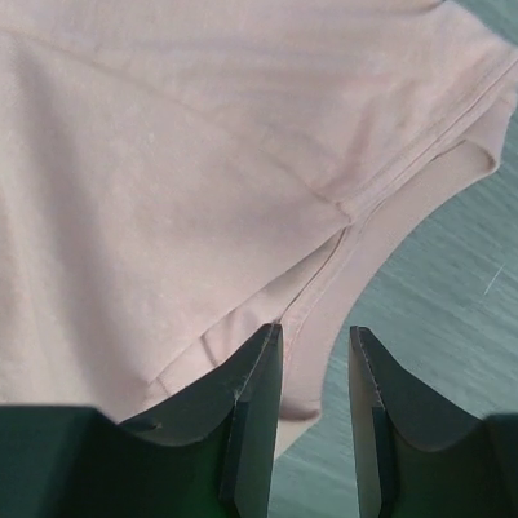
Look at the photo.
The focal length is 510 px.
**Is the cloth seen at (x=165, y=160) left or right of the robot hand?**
Left.

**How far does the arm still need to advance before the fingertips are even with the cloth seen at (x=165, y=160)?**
Around 7.5 centimeters.

